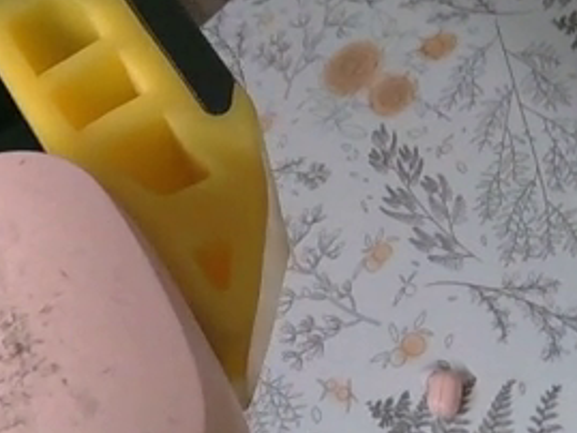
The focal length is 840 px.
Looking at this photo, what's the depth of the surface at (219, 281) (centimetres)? Close to 9.9 centimetres.
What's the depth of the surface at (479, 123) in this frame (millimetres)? Roughly 472 millimetres from the viewpoint.
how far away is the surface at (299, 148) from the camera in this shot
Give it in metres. Approximately 0.530 metres.
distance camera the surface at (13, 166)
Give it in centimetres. Estimated at 9.2 centimetres.
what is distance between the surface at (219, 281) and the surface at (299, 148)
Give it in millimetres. That's roughly 433 millimetres.
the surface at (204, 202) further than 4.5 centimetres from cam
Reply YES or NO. YES
